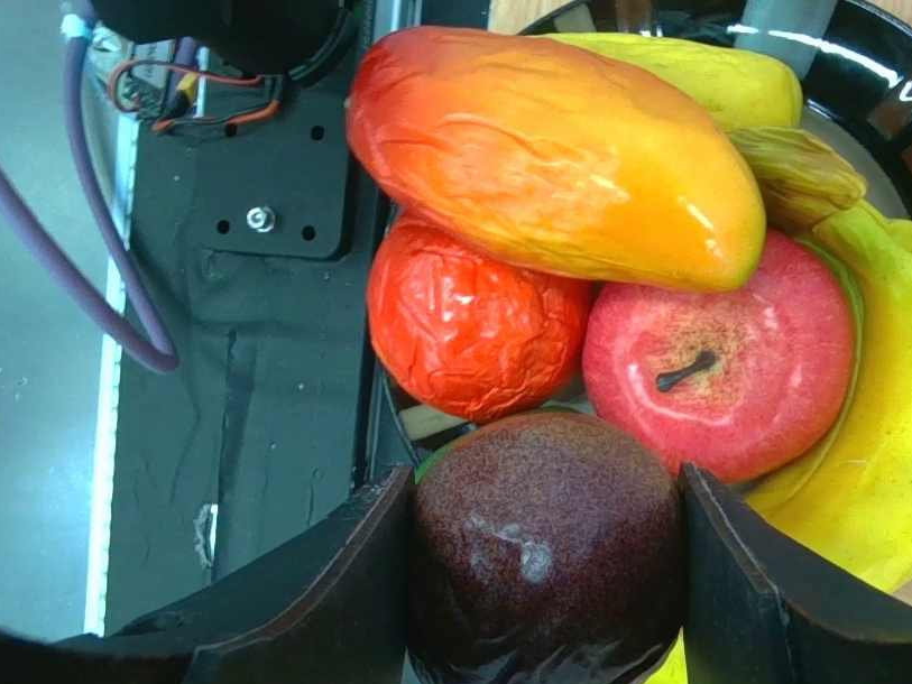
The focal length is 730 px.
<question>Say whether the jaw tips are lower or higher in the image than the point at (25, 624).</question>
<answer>Higher</answer>
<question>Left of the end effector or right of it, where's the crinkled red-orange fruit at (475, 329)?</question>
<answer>Left</answer>
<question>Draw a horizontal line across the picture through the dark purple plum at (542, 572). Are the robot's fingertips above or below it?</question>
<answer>Above</answer>
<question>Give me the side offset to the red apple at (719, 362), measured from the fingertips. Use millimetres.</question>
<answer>49 mm right</answer>
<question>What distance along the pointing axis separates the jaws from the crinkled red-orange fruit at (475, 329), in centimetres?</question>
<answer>6.9 cm</answer>
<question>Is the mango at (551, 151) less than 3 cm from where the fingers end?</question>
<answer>No</answer>
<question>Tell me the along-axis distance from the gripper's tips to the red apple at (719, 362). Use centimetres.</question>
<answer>5.1 cm</answer>
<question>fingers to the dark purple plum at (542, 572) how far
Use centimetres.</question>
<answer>3.9 cm</answer>
